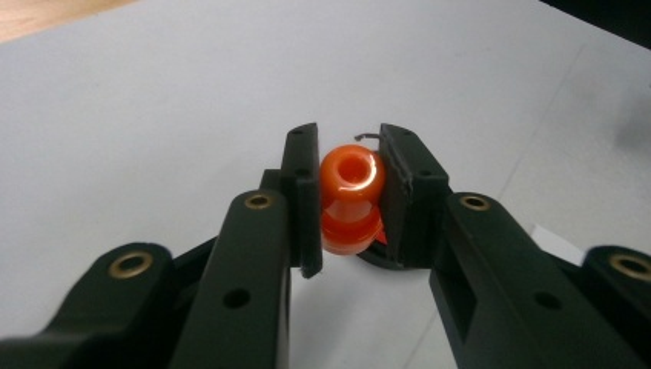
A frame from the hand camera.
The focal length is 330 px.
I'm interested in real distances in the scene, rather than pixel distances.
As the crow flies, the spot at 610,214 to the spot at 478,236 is 211 mm.
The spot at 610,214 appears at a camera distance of 212 mm.
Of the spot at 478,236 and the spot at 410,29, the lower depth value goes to the spot at 478,236.
